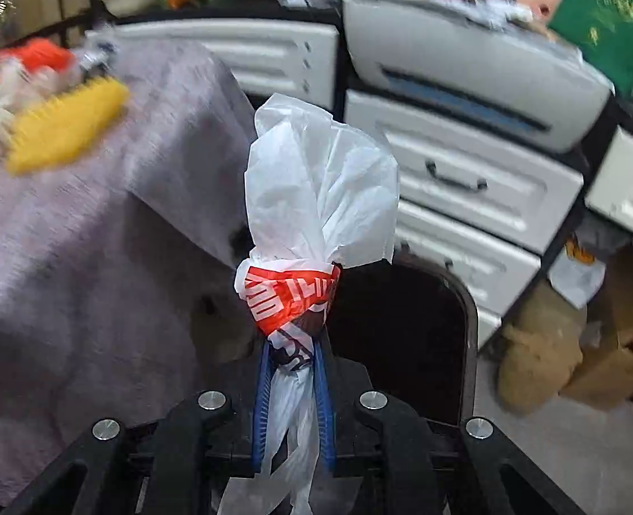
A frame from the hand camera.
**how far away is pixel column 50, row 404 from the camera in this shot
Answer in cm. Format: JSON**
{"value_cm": 13.7}

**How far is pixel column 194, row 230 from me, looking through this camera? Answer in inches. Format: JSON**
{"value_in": 8.7}

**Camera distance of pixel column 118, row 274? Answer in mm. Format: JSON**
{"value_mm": 161}

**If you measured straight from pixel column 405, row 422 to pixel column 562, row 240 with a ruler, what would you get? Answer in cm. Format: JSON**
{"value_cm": 62.8}

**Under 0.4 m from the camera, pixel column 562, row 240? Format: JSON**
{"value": false}

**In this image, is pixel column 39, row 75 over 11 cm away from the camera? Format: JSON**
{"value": true}

